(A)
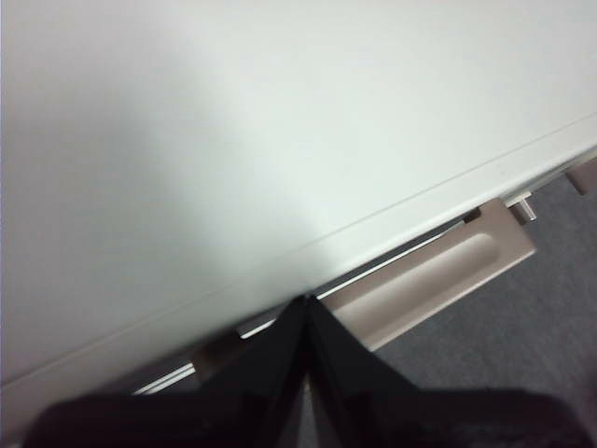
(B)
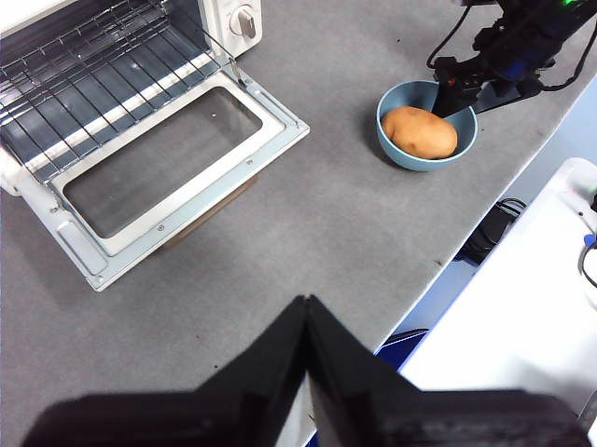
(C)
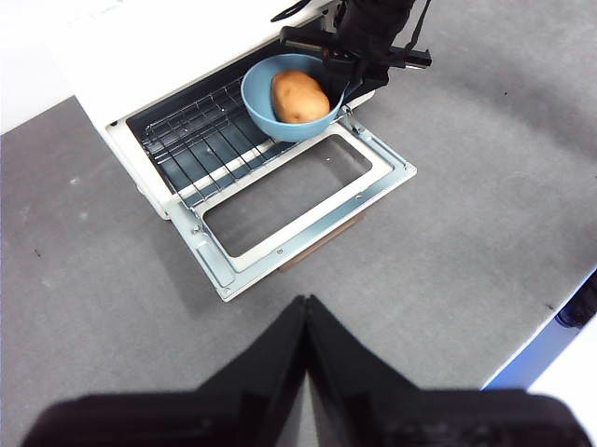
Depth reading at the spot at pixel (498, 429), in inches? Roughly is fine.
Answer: around 2 inches
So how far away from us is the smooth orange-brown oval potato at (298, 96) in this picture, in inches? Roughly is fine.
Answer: around 20 inches
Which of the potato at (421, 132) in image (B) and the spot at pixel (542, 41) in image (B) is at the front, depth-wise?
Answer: the spot at pixel (542, 41) in image (B)
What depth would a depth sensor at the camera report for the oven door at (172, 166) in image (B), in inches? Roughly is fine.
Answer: around 21 inches
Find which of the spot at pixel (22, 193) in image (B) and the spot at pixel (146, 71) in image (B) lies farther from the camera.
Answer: the spot at pixel (146, 71) in image (B)
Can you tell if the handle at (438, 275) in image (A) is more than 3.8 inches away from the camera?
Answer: yes
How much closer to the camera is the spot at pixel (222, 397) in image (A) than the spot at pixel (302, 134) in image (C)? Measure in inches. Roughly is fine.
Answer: 19 inches
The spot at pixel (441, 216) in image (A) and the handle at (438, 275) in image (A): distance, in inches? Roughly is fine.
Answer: around 1 inch
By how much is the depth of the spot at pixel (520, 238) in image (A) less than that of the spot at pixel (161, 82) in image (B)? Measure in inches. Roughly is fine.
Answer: 14 inches
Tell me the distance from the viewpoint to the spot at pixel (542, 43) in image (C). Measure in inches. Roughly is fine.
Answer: around 28 inches
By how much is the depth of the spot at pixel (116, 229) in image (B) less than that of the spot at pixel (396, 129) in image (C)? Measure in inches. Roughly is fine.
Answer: 6 inches
